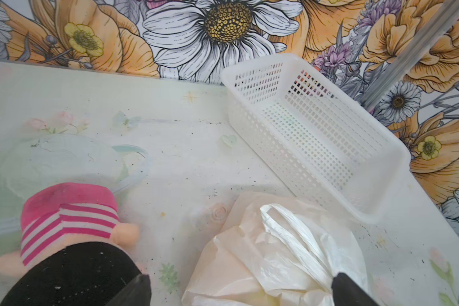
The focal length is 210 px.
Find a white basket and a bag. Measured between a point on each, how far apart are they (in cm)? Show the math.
White basket: pixel (335, 156), depth ≈ 51.1 cm
Bag: pixel (257, 299), depth ≈ 23.0 cm
Gap across the image ≈ 26.7 cm
Depth gap = 51.1 − 23.0 = 28.1 cm
Total distance = √(gap across the image² + depth gap²) = √(26.7² + 28.1²) = 38.8 cm
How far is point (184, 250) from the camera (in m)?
0.297
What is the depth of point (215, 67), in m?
0.525
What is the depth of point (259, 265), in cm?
23.0
